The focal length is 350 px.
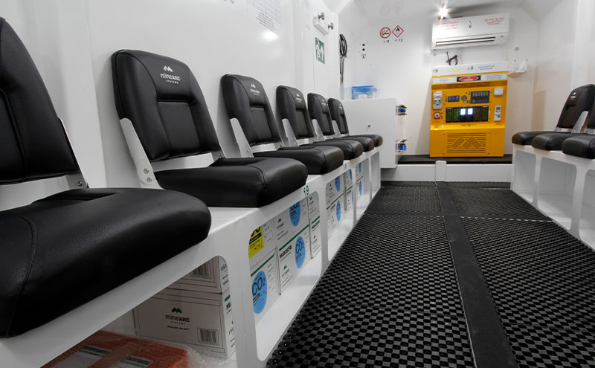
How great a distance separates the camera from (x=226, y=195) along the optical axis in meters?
1.04

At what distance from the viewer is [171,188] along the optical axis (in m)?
1.11

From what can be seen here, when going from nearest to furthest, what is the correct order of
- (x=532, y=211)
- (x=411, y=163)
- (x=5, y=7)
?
(x=5, y=7) → (x=532, y=211) → (x=411, y=163)

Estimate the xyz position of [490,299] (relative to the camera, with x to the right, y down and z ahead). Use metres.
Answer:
(0.78, 0.47, 1.43)

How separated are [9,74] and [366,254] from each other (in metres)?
1.69

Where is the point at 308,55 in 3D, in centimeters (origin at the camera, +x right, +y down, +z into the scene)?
(10, -121, 331)

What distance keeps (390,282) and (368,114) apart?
280 cm

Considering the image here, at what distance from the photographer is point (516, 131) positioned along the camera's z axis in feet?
16.4

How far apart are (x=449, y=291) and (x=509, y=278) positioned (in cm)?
33

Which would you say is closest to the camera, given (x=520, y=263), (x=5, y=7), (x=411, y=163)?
(x=5, y=7)

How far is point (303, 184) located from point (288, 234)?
0.34 m

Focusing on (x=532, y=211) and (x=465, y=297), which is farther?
(x=532, y=211)

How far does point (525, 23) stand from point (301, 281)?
5202 millimetres

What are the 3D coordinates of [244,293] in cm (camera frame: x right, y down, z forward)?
(-14, 29, 92)

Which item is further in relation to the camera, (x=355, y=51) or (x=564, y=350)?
(x=355, y=51)

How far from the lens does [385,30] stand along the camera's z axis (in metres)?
5.38

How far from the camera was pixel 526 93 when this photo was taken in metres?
4.89

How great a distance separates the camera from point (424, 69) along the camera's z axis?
17.3ft

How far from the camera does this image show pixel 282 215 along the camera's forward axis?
150 centimetres

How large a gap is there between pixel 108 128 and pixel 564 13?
16.1 ft

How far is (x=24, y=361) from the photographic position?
414 millimetres

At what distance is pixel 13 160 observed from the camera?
764 mm

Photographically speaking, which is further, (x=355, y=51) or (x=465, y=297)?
(x=355, y=51)
